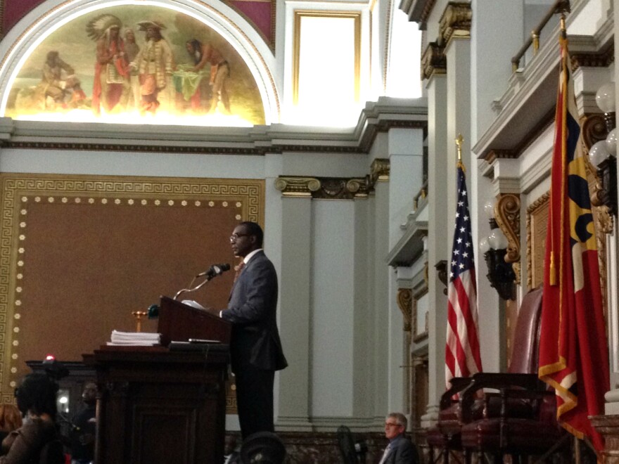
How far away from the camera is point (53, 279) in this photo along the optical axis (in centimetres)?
1617

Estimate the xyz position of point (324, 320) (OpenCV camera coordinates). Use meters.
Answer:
(0.23, 1.34, 16.22)

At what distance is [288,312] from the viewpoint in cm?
1606

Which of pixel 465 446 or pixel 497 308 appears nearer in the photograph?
pixel 465 446

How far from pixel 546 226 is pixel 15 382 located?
10000 mm

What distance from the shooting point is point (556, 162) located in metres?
5.88

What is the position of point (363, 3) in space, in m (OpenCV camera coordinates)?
(0.85, -3.62, 17.08)

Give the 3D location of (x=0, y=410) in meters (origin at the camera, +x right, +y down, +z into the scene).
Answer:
(-1.61, 0.93, 5.62)

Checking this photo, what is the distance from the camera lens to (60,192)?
1647 cm

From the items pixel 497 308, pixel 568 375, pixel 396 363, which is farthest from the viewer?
pixel 396 363

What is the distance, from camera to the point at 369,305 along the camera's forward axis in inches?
633

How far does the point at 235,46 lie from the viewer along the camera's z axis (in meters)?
17.0

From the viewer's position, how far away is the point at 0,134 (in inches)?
636

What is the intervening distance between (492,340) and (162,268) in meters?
8.50

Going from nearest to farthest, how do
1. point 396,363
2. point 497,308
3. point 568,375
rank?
point 568,375 < point 497,308 < point 396,363

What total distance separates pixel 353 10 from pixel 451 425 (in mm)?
11283

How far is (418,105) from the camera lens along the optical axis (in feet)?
50.2

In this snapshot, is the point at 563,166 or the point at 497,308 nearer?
the point at 563,166

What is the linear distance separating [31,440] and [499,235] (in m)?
4.79

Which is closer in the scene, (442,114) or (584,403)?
(584,403)

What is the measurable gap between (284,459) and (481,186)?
3.83m

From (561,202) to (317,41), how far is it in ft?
38.6

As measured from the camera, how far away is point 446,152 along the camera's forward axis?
9867 mm
